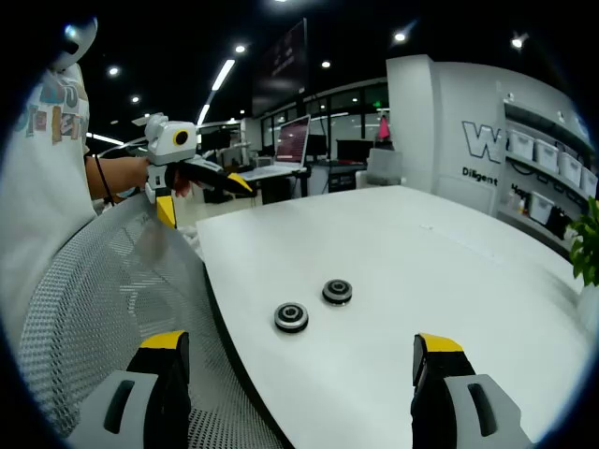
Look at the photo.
Point (x=370, y=373) closer than 10cm to the lens? Reply YES or NO. Answer: NO
How far away does point (x=467, y=176) sit from the point where this was shot, in cm? Digits only. Answer: 162.9
Is point (x=340, y=121) less than 200cm away from where the picture was taken? Reply YES or NO. Answer: NO
Check whether the distance from the camera to point (x=414, y=256) exceeds 50cm. Reply YES or NO. Answer: NO
Distance from point (x=340, y=121) to point (x=414, y=256), in cm? Digits only. Answer: 410.8
I want to know how far point (x=264, y=345) is from the camera. I need it in cm. Digits only. Answer: 20.5
Checking: how far is point (x=370, y=373) from point (x=296, y=141), in cm? Digits only. Answer: 86.6
Distance between point (x=467, y=176) and point (x=224, y=303) please
I need it in cm. Digits only. Answer: 258.7
